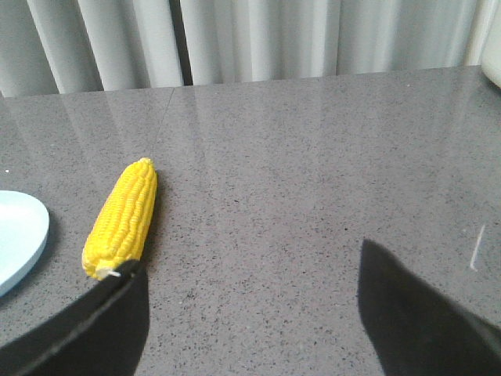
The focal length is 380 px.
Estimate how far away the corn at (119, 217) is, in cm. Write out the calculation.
True span ≈ 4.9 cm
Endpoints: (102, 209), (148, 231)
Span in pixels = √((148 − 102)² + (231 − 209)²) = 51 px
Distance from the camera = focal length × true span ÷ span in pixels = 380 × 4.9 ÷ 51 = 36.5 cm
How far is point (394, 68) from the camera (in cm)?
73.5
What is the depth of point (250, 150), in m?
0.535
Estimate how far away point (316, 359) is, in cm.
28.8
